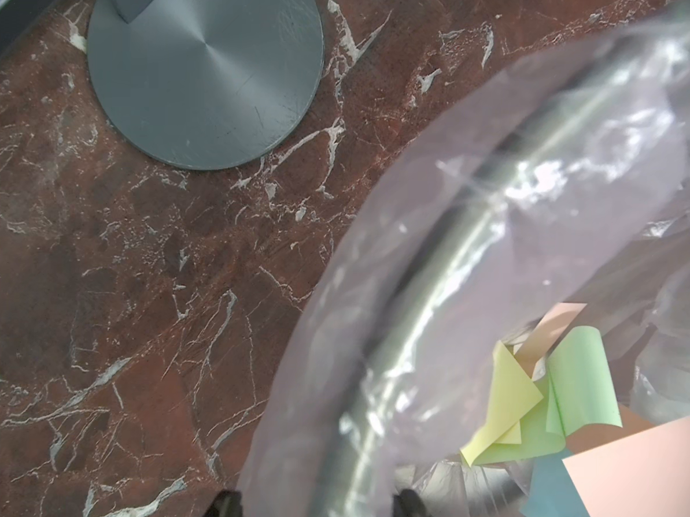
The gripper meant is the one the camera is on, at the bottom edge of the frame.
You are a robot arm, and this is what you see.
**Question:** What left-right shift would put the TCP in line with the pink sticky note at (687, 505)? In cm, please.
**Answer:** right by 16.4

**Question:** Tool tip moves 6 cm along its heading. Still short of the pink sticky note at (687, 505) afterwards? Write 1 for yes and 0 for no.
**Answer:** 0

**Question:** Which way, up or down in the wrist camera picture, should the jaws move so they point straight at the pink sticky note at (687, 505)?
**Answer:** down

